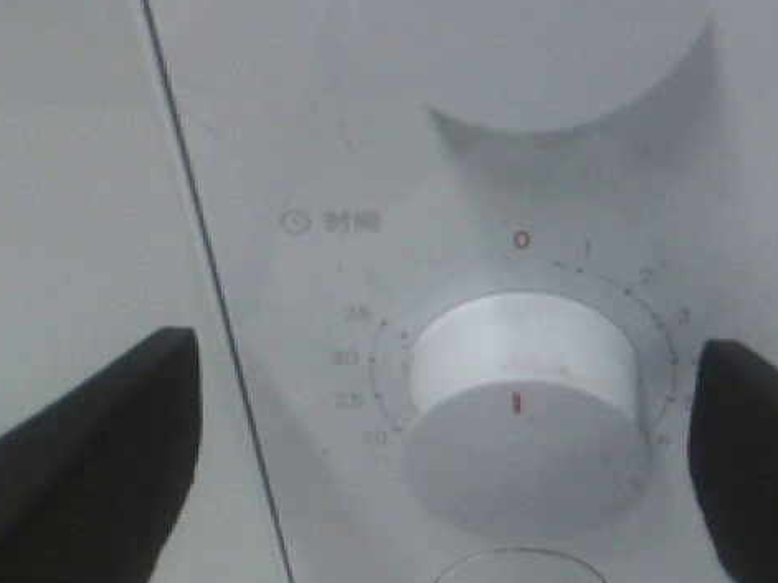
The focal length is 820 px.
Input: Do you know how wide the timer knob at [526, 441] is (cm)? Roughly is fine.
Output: 3
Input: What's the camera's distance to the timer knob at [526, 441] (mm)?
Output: 117
